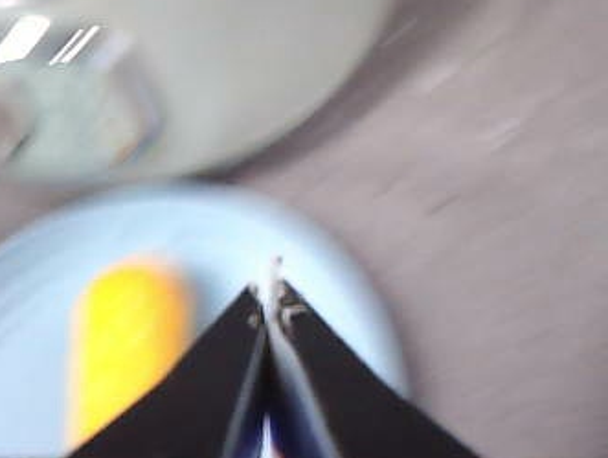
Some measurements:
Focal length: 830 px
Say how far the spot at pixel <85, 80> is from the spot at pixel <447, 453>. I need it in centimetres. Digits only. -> 24.1
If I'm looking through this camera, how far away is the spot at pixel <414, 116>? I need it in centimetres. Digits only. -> 39.2
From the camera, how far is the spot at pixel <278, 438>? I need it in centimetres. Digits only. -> 11.9
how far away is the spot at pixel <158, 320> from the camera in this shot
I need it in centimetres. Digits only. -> 30.8
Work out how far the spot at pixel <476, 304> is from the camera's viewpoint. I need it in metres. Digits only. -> 0.340
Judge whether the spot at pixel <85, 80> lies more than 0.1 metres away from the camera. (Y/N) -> Y
